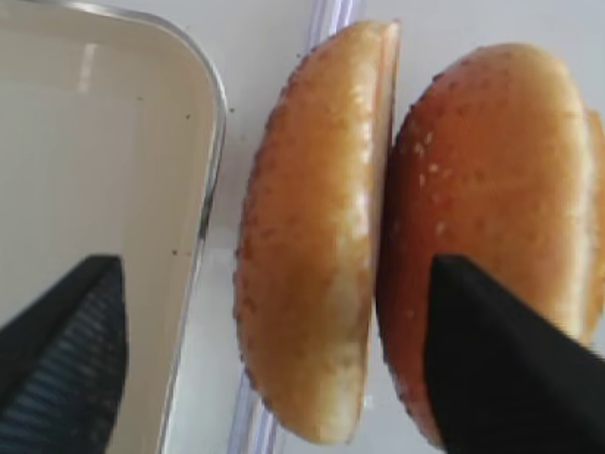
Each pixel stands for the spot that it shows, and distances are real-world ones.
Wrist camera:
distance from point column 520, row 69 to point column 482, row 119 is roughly 1.4 centimeters
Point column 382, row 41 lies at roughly 14.1 centimeters from the camera.
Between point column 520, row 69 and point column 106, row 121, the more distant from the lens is point column 106, row 121.
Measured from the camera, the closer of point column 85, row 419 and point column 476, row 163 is point column 85, row 419.
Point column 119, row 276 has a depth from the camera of 11.5 centimeters.
